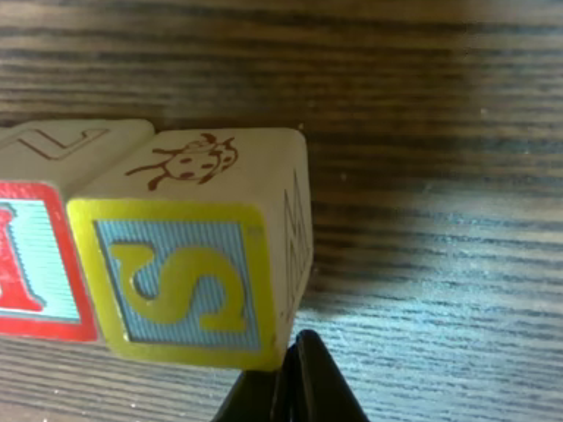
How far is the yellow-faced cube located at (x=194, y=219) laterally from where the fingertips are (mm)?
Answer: left by 13
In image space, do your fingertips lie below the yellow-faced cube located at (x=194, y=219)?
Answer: yes
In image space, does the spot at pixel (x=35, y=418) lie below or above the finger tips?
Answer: below
